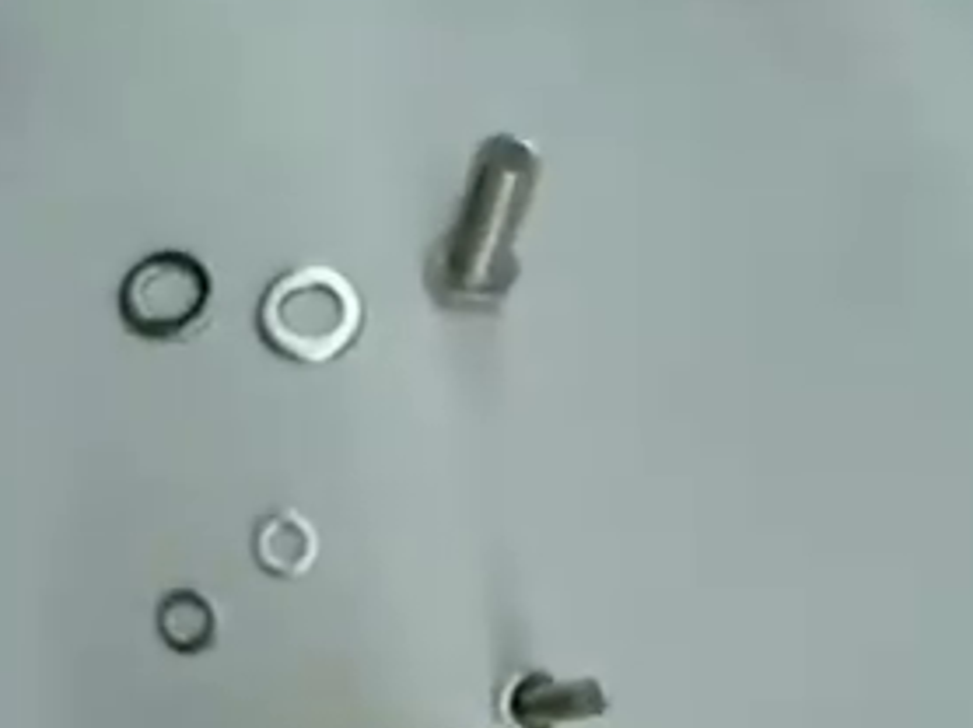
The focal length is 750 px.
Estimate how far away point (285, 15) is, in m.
0.303
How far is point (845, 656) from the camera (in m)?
0.225
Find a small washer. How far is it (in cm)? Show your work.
Location: (313, 281)
Edge pixels: (275, 349), (344, 279)
Apparent span = sqrt((344 - 275)^2 + (349 - 279)^2) = 98 px
Real span ≈ 3.4 cm
Distance = focal length * real span / apparent span = 750 * 3.4 / 98 = 26.0 cm
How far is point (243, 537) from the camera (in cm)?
21.4
